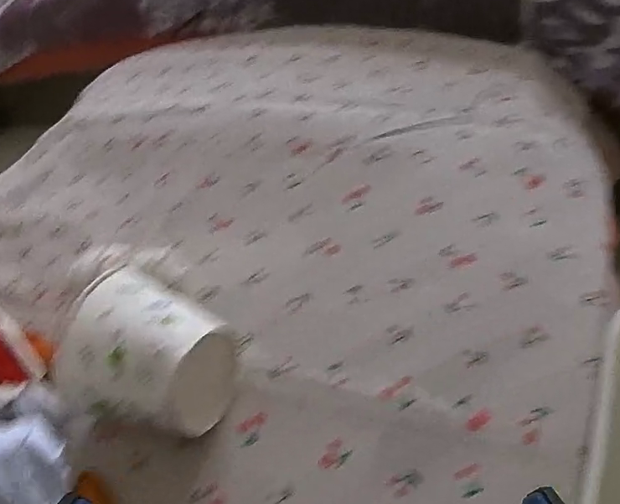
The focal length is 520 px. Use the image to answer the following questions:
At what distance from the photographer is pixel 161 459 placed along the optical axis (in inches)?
9.48

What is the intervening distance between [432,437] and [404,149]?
18.7 centimetres

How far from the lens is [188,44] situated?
0.545 metres

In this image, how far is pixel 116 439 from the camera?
254 mm

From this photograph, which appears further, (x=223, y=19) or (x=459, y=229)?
(x=223, y=19)

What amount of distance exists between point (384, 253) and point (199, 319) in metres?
0.108

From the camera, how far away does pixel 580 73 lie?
1.314ft

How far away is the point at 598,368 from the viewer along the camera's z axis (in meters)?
0.207

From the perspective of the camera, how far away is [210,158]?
37.4 centimetres

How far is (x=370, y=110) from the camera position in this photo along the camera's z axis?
360 mm

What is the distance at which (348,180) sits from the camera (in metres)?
0.323

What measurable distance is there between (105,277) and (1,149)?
1193mm

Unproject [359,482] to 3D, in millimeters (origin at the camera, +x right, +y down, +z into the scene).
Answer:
(22, 100, 209)

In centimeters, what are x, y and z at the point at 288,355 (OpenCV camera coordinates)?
(-1.1, 5.2, 25.9)

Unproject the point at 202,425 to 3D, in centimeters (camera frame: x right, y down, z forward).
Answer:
(-5.2, 8.1, 23.2)

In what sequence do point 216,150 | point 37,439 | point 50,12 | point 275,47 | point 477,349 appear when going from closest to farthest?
point 37,439, point 477,349, point 216,150, point 275,47, point 50,12

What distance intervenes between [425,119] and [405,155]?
3.9 cm

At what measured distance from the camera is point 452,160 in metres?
0.312

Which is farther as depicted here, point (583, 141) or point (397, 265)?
point (583, 141)

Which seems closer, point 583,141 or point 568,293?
point 568,293

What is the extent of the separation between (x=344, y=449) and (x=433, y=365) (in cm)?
5.7

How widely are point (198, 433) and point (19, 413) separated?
103mm

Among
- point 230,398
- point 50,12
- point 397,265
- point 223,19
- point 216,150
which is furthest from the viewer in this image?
point 50,12
